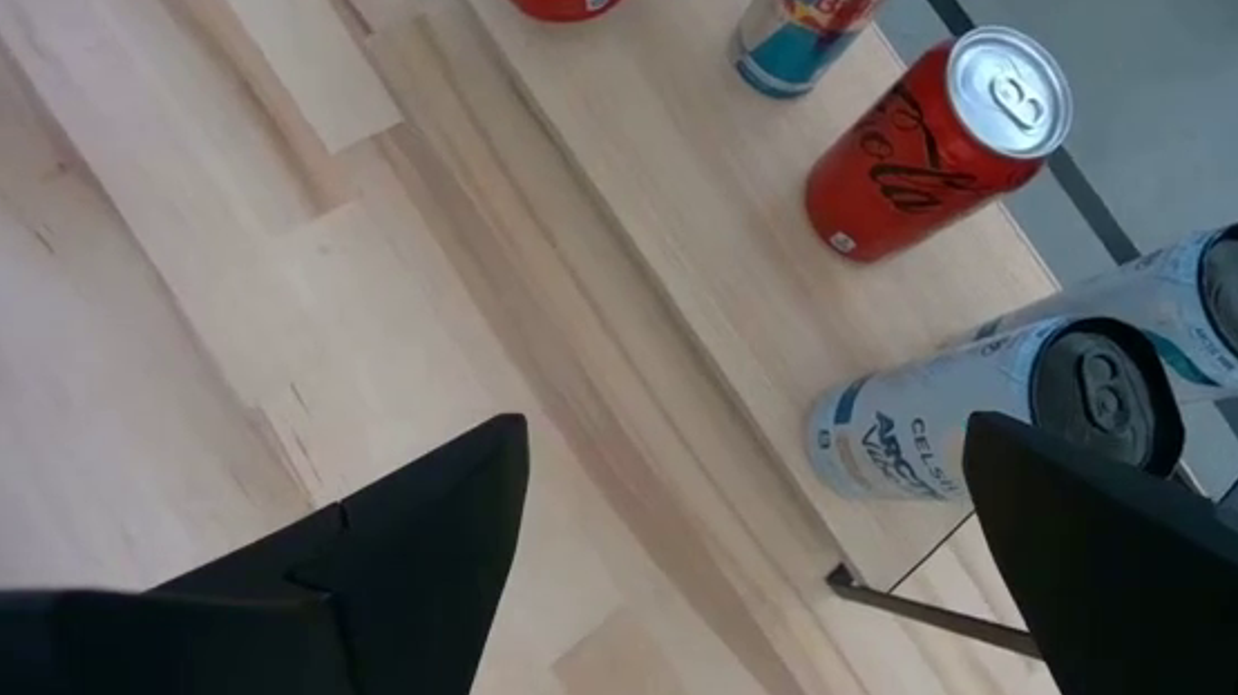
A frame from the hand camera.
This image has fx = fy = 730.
Which image direction, right or left, takes a centred tool away from the white can at (x=1067, y=374)?
left

Suppose the planner flips the frame vertically. Which side, left or right, holds the red can at (x=948, y=144)?
right

Rotating the picture 90 degrees counterclockwise, which would sit farther right, the white can at (x=1067, y=374) or the red can at (x=948, y=144)?
the white can

